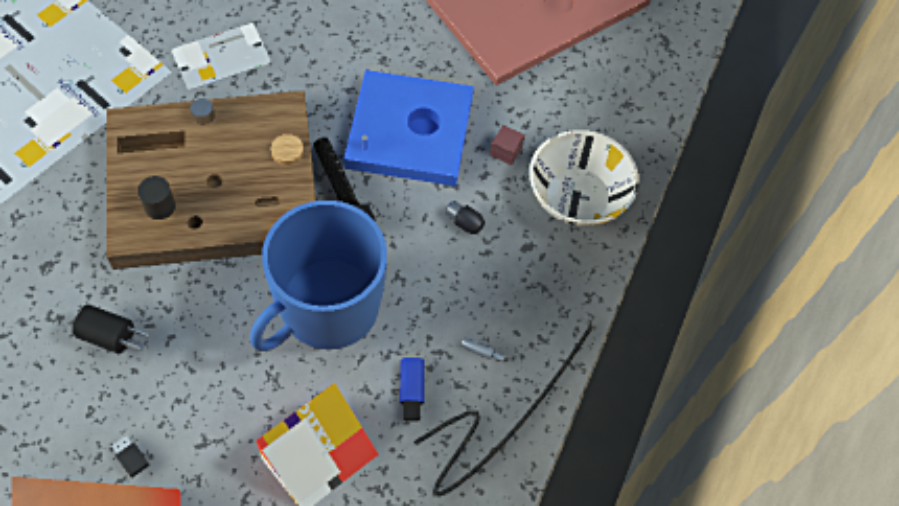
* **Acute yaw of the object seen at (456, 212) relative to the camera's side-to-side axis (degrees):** 37
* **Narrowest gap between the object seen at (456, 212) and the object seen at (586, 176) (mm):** 50
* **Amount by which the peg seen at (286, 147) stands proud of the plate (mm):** 6
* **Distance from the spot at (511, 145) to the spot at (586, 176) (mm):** 76
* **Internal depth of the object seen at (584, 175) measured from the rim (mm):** 32
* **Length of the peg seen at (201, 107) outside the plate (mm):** 14
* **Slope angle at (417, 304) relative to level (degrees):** 0
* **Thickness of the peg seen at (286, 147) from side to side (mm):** 29
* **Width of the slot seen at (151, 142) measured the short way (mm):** 18
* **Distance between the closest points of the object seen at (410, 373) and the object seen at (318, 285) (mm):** 38
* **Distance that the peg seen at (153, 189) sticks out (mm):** 28
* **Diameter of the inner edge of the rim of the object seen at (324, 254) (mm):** 91
